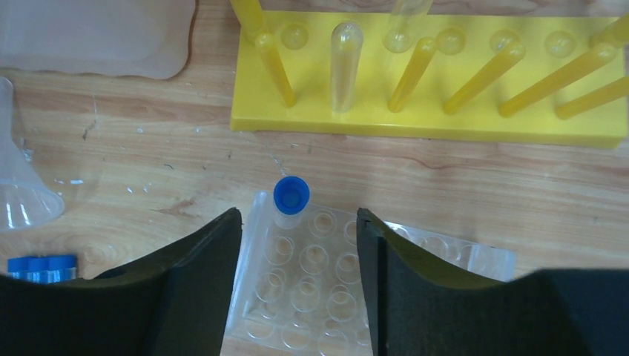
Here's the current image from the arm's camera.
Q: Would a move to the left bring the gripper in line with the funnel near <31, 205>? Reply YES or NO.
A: YES
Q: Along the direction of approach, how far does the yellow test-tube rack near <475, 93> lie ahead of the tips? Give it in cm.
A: 5.0 centimeters
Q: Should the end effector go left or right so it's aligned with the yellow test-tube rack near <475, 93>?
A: right
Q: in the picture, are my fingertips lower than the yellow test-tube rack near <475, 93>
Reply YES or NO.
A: YES
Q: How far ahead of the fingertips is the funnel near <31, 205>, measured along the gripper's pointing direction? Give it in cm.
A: 3.8 centimeters
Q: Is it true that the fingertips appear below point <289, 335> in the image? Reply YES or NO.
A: NO
